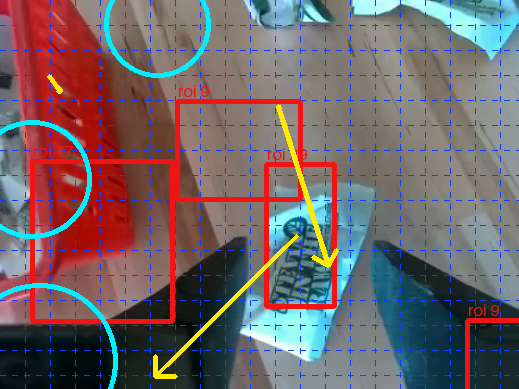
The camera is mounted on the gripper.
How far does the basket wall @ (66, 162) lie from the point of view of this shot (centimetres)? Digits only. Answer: 9.4
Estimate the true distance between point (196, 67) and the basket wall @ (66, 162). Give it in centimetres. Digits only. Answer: 6.9
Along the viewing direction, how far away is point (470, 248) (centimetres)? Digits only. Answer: 10.8
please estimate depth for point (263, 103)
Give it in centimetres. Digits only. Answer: 13.3
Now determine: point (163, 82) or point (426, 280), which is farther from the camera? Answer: point (163, 82)
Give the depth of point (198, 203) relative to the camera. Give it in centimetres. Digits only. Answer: 13.2
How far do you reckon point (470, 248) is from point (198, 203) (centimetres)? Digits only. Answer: 9.5
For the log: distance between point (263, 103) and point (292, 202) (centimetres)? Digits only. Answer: 4.0
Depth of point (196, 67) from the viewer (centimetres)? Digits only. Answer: 14.2
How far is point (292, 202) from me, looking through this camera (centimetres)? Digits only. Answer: 12.3
